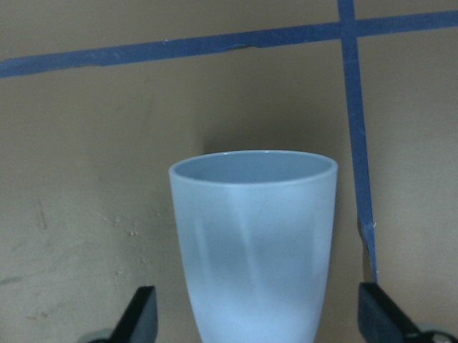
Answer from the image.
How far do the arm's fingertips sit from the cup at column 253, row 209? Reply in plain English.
0.053 meters, roughly.
